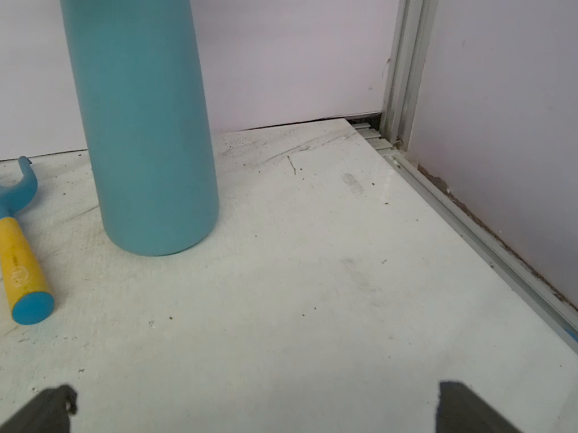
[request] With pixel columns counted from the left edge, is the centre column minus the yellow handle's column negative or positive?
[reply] positive
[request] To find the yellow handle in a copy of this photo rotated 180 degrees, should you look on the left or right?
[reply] right
